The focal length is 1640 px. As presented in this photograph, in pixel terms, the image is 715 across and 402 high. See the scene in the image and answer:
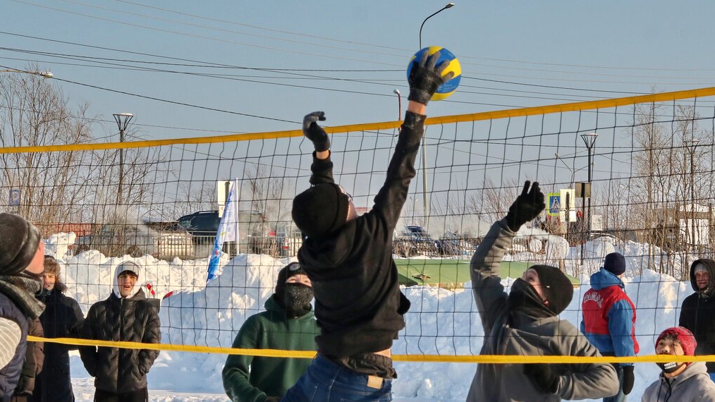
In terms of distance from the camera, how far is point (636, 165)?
38.4 ft

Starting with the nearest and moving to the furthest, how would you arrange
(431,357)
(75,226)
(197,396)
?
(431,357)
(75,226)
(197,396)

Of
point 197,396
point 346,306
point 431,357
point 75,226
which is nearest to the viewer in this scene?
point 346,306

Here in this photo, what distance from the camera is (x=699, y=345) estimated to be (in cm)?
1227

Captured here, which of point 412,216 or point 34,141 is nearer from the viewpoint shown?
point 412,216

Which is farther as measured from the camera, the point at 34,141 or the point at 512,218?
the point at 34,141

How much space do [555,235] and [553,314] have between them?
3753 mm

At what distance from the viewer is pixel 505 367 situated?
864 cm

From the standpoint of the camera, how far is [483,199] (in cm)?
1068

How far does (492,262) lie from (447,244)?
3.60m

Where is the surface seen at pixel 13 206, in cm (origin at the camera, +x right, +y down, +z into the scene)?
(-294, 5, 1409)

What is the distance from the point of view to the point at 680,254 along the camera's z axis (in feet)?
45.1

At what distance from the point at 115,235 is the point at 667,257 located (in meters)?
5.59

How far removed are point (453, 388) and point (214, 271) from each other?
277 inches

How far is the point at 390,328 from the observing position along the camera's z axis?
6.96 metres

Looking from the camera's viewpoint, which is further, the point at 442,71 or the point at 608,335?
the point at 608,335

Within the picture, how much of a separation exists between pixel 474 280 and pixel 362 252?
2403mm

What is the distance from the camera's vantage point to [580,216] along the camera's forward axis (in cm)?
1097

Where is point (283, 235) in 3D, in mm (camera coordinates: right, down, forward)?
(-760, 357, 16790)

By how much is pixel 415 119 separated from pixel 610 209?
14.5ft

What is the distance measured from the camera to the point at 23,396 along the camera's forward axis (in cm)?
1233

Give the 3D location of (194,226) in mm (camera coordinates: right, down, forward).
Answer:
(-2338, 359, 23558)

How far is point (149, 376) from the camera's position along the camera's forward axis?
69.2ft
